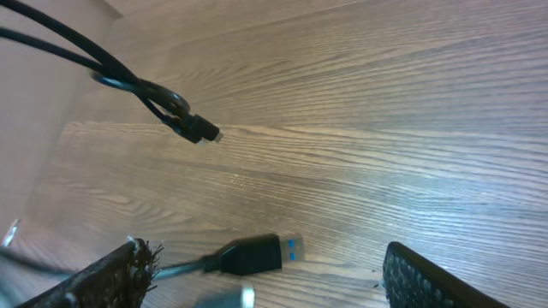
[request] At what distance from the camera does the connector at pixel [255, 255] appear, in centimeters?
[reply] about 35 centimeters
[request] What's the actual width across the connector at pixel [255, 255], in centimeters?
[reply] about 4 centimeters
